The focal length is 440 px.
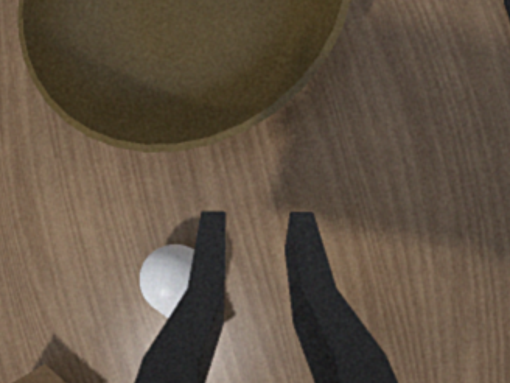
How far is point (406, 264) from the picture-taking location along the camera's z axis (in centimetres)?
18.6

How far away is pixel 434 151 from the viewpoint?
0.600ft

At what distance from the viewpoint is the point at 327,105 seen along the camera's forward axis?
0.19 metres

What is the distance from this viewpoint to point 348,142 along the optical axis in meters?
0.19

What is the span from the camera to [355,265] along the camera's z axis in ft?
0.62

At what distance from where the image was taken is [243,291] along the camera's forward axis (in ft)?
0.65

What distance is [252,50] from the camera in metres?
0.19

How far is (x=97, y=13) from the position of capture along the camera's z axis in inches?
7.69

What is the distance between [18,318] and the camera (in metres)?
0.22
